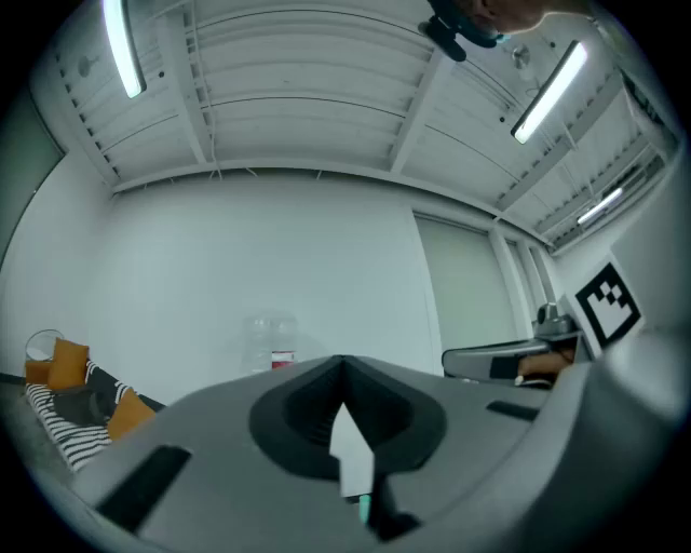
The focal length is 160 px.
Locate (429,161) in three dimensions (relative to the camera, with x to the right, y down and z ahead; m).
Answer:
(0.931, -1.270, 1.452)

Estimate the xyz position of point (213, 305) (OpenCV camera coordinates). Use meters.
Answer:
(-0.846, 0.183, 0.881)

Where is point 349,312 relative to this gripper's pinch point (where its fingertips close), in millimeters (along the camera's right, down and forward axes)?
(24, 178, 927)

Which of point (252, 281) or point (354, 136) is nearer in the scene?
point (252, 281)

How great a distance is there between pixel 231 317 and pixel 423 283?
55.26 inches

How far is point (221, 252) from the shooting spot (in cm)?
102.1

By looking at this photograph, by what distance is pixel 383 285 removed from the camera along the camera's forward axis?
116.1cm

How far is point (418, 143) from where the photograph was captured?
1.279 meters

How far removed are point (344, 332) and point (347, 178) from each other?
1501 millimetres

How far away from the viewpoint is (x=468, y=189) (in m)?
1.721

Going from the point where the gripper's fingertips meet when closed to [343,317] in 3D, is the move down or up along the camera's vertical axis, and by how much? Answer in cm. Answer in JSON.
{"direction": "down", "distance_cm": 20.3}

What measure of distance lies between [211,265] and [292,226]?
2.189 feet

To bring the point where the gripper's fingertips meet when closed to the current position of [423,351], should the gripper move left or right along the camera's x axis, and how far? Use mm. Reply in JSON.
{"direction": "right", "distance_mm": 553}

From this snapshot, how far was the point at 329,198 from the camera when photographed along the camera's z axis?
55.16 inches

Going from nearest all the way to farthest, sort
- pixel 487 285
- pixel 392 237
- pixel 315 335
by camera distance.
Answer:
pixel 315 335, pixel 392 237, pixel 487 285

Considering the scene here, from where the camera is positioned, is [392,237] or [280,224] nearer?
[280,224]

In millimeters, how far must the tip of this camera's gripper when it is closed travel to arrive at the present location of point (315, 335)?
904

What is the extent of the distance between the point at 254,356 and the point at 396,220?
4.922 ft

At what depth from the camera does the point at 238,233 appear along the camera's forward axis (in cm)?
109.9

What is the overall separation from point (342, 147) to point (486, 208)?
2.152 meters

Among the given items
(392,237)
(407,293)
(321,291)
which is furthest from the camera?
(392,237)

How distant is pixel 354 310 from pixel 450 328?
3.288 feet

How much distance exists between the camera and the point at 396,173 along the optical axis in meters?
1.462

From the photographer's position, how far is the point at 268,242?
1.119 m

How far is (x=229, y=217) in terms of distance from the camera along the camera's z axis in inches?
44.77

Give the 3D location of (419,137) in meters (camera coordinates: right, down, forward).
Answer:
(0.734, -1.363, 1.222)

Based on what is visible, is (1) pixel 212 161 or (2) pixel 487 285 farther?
(2) pixel 487 285
